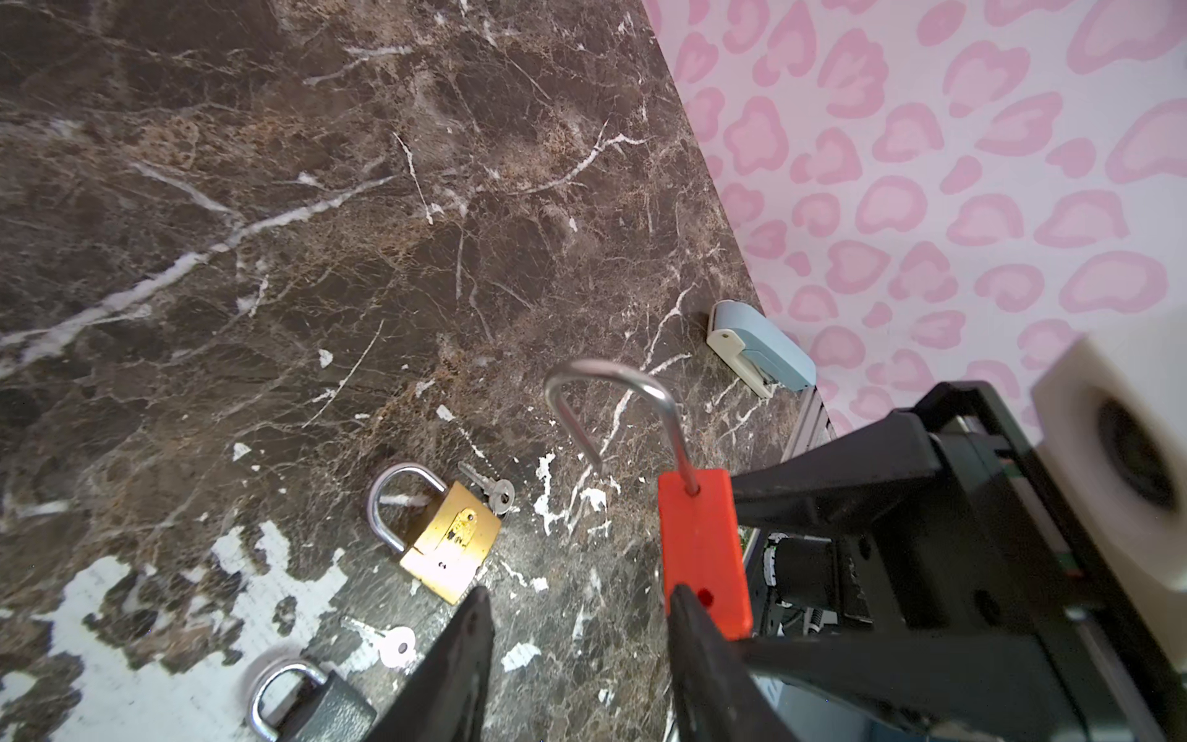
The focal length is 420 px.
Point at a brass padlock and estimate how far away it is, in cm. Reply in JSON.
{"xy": [449, 539], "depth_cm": 22.0}
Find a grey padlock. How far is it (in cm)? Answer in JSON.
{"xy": [313, 706], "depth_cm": 17.6}
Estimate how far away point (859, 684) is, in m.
0.102
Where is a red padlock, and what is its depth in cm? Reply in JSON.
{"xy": [703, 545], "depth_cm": 11.0}
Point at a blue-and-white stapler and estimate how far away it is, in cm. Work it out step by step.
Position in the image: (758, 350)
Edges: (736, 373), (780, 330)
Size in the image = sqrt((780 - 736)**2 + (373 - 330)**2) = 62 px
True size ~ 6.6 cm
Distance from the camera = focal length * true size / size in the image = 420 * 6.6 / 62 = 44.7 cm
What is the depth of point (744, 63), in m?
0.538
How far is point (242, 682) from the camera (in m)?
0.171
